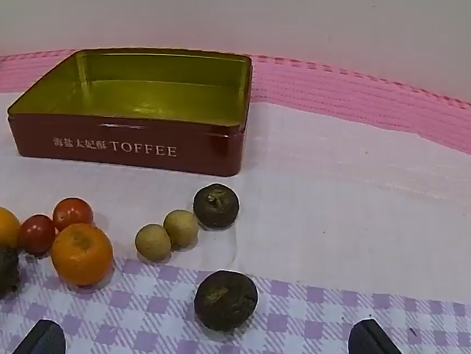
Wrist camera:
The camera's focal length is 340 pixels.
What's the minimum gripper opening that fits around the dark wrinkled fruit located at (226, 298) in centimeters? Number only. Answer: 3.5
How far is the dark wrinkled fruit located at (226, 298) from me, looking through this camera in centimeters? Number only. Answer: 18.7
